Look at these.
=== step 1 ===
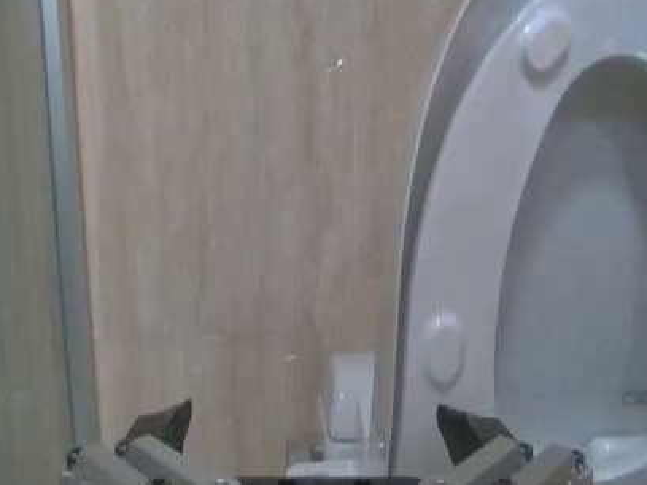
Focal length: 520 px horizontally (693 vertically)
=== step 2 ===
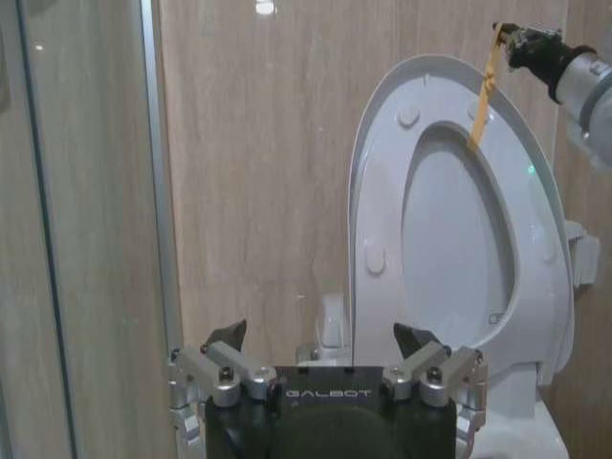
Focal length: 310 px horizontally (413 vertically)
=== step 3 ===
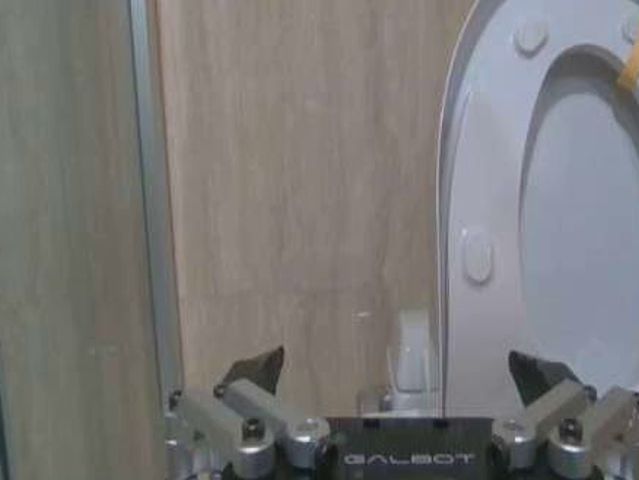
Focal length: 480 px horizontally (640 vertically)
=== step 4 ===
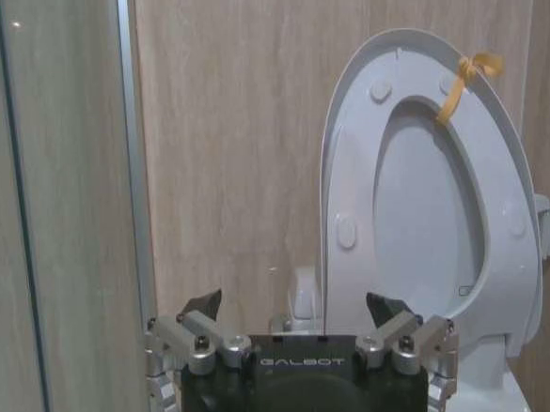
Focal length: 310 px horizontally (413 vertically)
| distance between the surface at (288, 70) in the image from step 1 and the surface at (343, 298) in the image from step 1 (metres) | 0.286 |
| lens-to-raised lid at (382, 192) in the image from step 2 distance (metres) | 0.532 |
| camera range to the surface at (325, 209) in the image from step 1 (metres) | 0.829 |
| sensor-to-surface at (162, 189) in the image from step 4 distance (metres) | 0.802 |
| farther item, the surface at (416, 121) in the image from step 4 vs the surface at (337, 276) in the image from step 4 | surface at (416, 121) in the image from step 4 |
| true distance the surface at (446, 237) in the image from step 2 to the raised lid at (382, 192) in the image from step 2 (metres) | 0.155 |
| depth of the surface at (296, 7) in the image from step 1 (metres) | 0.809 |
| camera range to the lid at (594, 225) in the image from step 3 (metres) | 0.547 |
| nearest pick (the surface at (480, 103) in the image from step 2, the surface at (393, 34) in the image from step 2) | surface at (480, 103) in the image from step 2 |
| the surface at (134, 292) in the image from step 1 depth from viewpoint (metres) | 0.792 |
